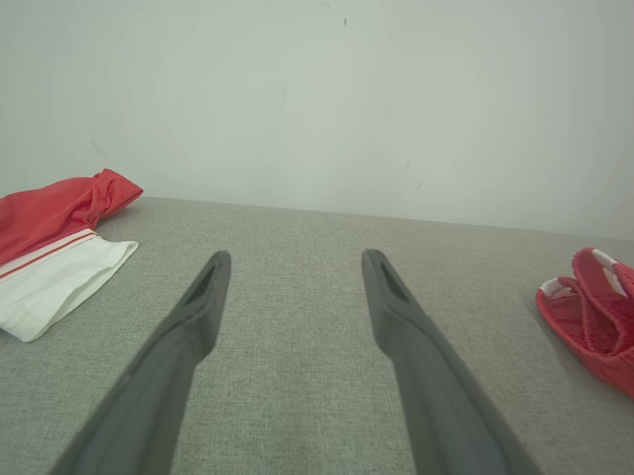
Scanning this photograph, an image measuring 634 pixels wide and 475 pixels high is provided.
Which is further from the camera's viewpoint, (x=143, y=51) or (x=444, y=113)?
(x=444, y=113)

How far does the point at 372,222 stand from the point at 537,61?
40.8 centimetres

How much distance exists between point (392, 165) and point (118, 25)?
498 mm

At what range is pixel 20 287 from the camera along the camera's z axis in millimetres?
238

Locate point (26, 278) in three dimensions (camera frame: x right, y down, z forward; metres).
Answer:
(-0.247, 0.034, 0.247)

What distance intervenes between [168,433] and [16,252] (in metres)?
0.31

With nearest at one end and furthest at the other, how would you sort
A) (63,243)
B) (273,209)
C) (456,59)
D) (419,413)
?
1. (419,413)
2. (63,243)
3. (273,209)
4. (456,59)

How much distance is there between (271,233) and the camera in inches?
14.33

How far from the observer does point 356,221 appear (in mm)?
425

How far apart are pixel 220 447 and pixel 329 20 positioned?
0.56 metres

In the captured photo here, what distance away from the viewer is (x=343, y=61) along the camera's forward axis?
519 millimetres

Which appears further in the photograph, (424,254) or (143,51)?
(143,51)

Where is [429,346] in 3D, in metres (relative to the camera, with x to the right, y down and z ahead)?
(0.026, 0.025, 0.075)

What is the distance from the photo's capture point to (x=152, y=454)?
5.4cm

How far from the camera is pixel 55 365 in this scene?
0.19m

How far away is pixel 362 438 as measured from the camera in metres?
0.18

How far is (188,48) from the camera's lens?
1.613 ft

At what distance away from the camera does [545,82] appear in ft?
1.84

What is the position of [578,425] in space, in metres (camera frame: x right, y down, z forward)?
(0.169, 0.121, 0.205)

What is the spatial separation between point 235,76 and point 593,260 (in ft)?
1.69

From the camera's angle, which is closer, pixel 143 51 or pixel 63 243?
pixel 63 243

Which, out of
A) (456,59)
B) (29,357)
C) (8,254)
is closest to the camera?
(29,357)

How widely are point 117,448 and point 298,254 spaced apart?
28.2 cm
